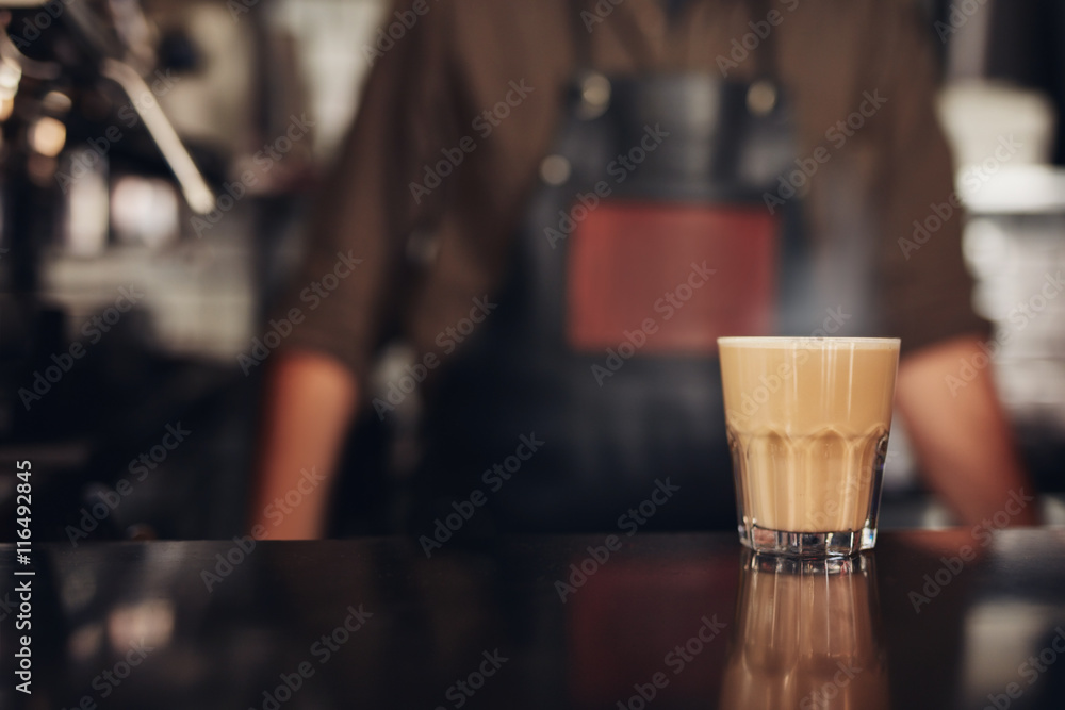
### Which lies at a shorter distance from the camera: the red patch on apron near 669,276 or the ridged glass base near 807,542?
the ridged glass base

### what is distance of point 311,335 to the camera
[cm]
95.3 centimeters

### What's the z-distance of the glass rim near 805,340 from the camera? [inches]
22.7 inches

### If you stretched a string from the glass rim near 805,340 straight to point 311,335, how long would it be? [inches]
18.4 inches

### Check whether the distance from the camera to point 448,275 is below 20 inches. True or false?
false

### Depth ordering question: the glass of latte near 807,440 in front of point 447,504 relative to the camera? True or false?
true

